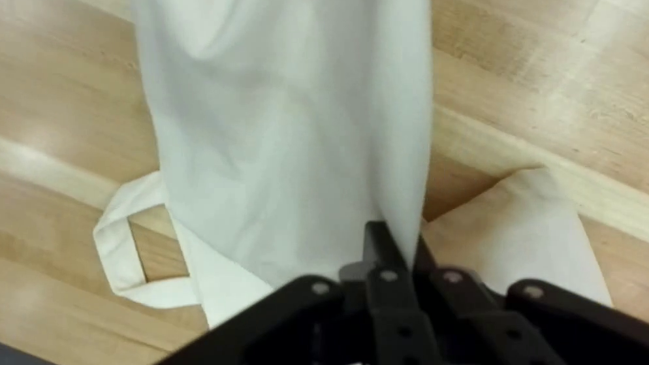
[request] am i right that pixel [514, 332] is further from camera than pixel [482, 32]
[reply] no
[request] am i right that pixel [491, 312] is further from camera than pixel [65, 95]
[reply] no
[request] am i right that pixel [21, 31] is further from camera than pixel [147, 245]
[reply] no
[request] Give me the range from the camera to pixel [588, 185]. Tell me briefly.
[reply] About 28.9 cm from the camera.
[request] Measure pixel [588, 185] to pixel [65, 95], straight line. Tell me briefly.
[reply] 32.3 cm or so.
